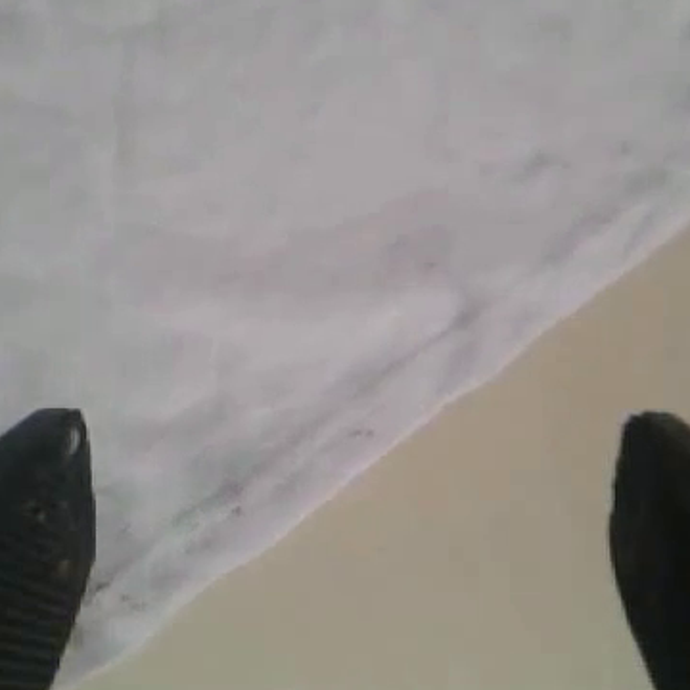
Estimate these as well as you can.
1. Tell me how far the end effector's fingertips are from the hem at pixel [376, 436]. I need it in millimeters. Roughly is fine.
161
